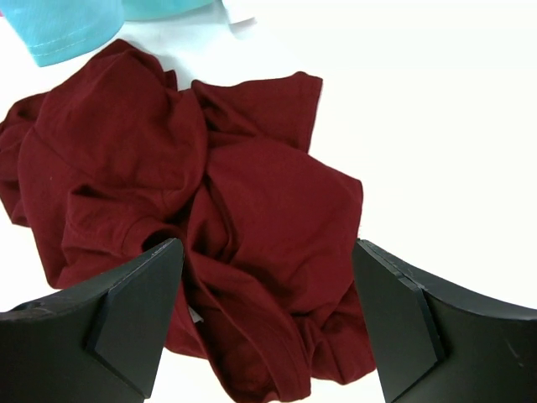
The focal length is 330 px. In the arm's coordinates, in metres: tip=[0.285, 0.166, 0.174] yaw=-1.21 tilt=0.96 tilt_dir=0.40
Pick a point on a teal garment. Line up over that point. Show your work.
Teal garment: pixel (59, 25)
Going straight down, the gripper lands at: (277, 241)
Offset right in the image ~ -0.121 m
Offset up in the image ~ 0.127 m
Image right, in the arm's axes = (cos(yaw), sin(yaw)) = (cos(-1.21), sin(-1.21)) = (0.353, -0.936)
Image up, in the arm's axes = (-sin(yaw), cos(yaw)) = (0.936, 0.353)
Move = offset right * image right + offset up * image up = -0.121 * (0.353, -0.936) + 0.127 * (0.936, 0.353) = (0.076, 0.158) m
Target = tip + move = (0.285, 0.166) + (0.076, 0.158) = (0.361, 0.324) m
Distance to move = sqrt(0.076**2 + 0.158**2) = 0.175 m
Lined up before moving (within 0.02 m)? 0.175 >= 0.02, so no
